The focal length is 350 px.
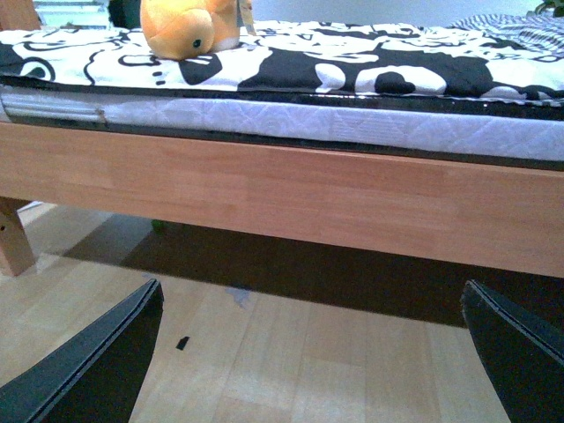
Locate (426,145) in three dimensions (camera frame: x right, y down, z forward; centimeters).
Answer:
(19.4, -9.4, 47.2)

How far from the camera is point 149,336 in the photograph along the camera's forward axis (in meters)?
0.090

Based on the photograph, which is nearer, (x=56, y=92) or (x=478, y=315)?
(x=478, y=315)

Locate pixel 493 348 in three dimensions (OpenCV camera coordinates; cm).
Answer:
(5.3, 3.3, 8.7)

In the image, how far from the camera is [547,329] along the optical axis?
7.7cm

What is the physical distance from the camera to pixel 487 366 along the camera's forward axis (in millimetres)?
89

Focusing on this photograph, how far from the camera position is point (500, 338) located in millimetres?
84

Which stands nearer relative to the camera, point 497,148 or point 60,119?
point 497,148

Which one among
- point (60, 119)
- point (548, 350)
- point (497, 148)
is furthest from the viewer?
point (60, 119)

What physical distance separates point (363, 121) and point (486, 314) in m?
0.421

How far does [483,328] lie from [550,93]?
467mm

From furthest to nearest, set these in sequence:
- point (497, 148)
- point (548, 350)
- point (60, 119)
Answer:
point (60, 119) > point (497, 148) > point (548, 350)

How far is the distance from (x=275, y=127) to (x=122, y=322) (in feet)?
1.507

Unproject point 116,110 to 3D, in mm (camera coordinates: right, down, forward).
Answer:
(-267, -169, 561)

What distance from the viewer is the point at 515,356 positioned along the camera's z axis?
7.9 centimetres

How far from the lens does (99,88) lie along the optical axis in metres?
0.549

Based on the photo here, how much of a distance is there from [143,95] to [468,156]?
48.3cm

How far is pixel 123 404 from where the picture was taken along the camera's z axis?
7.9 centimetres

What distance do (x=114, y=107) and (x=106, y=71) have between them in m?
0.055

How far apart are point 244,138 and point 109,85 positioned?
0.745ft

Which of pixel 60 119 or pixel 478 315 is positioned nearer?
pixel 478 315

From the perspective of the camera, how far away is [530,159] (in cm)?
45.1

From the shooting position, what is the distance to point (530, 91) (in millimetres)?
427
